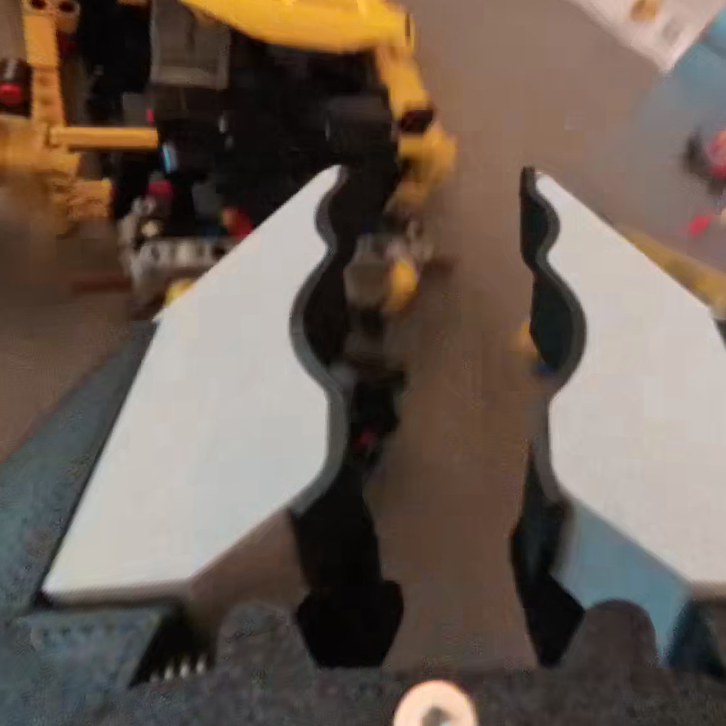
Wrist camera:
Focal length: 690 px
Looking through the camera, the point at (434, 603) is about 202mm away.
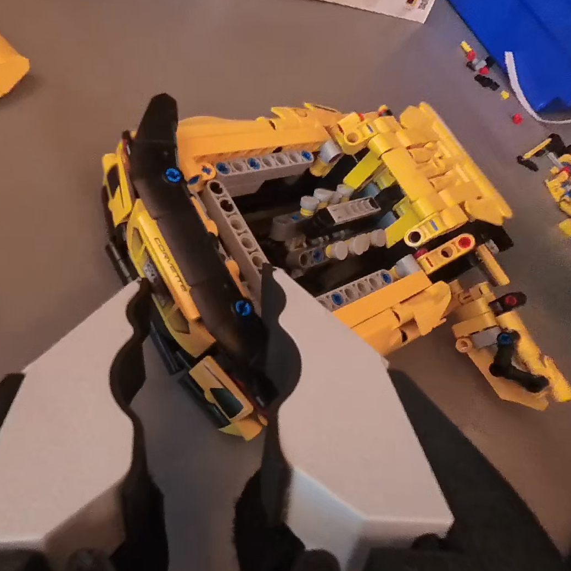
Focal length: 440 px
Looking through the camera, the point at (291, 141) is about 192mm away.
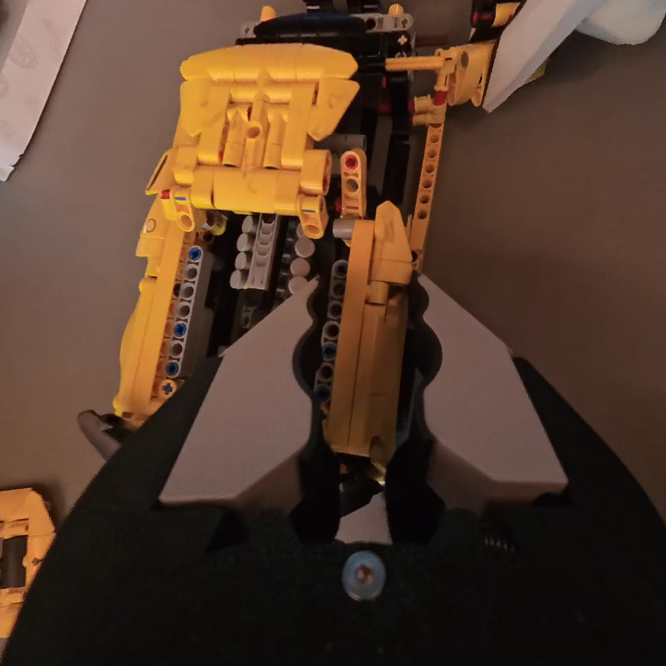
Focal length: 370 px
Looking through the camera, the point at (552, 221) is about 165mm away.
